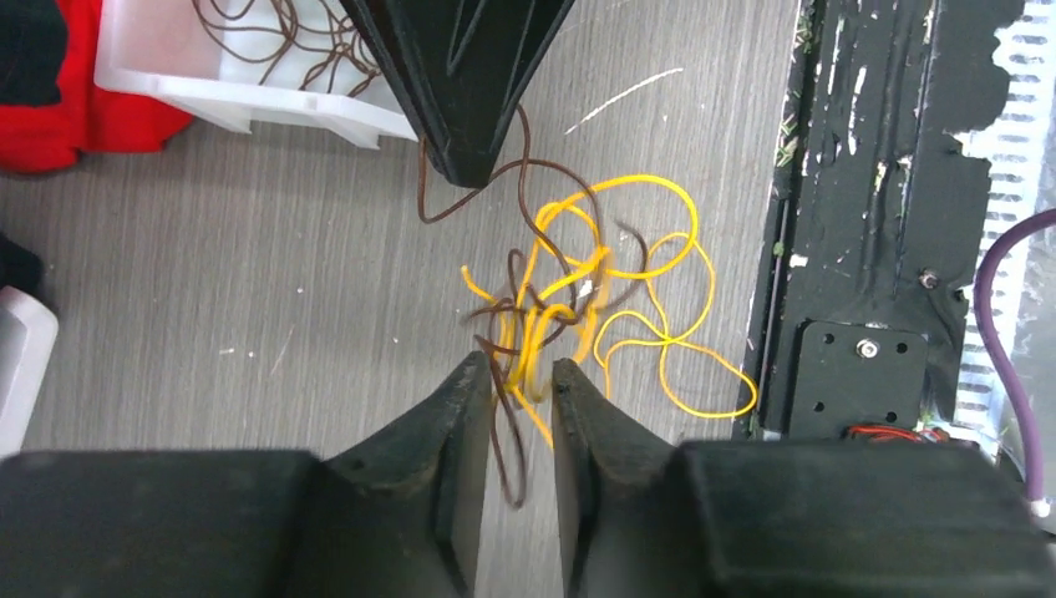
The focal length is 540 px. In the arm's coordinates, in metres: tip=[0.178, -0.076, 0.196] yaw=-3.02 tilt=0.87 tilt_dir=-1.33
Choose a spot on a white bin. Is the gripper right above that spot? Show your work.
White bin: at (160, 61)
Spot straight below the gripper: (568, 326)
Offset right in the picture: about -0.229 m
Offset up in the picture: about 0.155 m
Picture right, in the arm's axes = (cos(yaw), sin(yaw)) = (cos(-3.02), sin(-3.02)) = (-0.993, -0.121)
Picture up, in the arm's axes = (-sin(yaw), cos(yaw)) = (0.121, -0.993)
Move = offset right * picture right + offset up * picture up = -0.229 * (-0.993, -0.121) + 0.155 * (0.121, -0.993) = (0.246, -0.126) m
Target = tip + move = (0.178, -0.076) + (0.246, -0.126) = (0.424, -0.202) m
Distance to move = sqrt(0.246^2 + (-0.126)^2) = 0.276 m
Lined up (within 0.02 m)? 0.276 >= 0.02, so no
